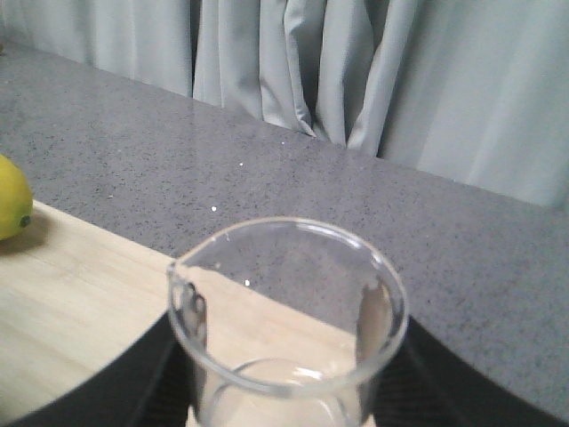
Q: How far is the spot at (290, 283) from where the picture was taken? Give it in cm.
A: 11.7cm.
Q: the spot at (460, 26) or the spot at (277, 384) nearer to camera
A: The spot at (277, 384).
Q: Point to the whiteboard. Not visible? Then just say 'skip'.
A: skip
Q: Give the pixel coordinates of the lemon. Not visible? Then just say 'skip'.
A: (8, 201)
